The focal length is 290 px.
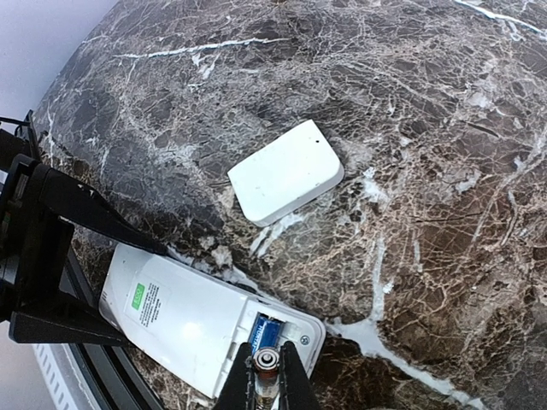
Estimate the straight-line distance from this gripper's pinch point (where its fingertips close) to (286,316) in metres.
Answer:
0.024

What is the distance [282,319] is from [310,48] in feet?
0.555

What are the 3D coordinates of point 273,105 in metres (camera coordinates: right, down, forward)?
(0.005, -0.062, 0.175)

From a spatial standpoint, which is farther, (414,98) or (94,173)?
(94,173)

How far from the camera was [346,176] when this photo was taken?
0.140m

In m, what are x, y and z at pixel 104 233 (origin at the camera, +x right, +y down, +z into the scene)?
(-0.085, 0.015, 0.139)

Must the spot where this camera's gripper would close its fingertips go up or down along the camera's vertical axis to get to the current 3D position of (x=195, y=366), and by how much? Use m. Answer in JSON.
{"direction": "down", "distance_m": 0.024}

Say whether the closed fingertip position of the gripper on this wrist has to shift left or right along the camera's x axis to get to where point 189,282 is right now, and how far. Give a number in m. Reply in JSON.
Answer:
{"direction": "left", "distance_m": 0.038}

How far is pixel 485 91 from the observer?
0.391 feet

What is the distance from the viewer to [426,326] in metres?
0.103

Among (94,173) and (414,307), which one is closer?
(414,307)

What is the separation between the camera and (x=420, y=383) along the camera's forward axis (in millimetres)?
95

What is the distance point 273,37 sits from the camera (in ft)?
0.652

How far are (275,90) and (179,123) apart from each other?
0.078 meters

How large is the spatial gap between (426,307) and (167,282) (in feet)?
0.409

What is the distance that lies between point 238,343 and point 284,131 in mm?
116

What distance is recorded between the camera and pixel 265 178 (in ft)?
0.482

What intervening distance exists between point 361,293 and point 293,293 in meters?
0.032

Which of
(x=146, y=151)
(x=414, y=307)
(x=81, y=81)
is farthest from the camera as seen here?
(x=81, y=81)

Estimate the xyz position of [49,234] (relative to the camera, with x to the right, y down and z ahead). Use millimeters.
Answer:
(-140, 19, 153)

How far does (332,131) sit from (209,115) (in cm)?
9.1

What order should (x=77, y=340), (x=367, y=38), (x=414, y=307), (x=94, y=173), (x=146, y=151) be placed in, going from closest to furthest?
1. (x=414, y=307)
2. (x=77, y=340)
3. (x=367, y=38)
4. (x=146, y=151)
5. (x=94, y=173)

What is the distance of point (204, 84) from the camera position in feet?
0.697

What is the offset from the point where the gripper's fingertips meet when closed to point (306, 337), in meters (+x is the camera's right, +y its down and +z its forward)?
(0.016, 0.001, 0.015)

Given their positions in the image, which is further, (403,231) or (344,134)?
(344,134)

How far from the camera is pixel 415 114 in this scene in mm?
134

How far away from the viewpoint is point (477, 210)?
0.108 meters
